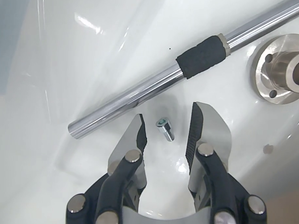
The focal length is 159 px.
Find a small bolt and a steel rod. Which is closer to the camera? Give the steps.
Small bolt: pixel (166, 128), depth ≈ 14.7 cm
Steel rod: pixel (198, 61), depth ≈ 11.9 cm
Depths: 11.9 < 14.7
Closer: steel rod
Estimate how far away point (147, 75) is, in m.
0.138
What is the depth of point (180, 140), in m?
0.159
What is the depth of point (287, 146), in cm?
14.8
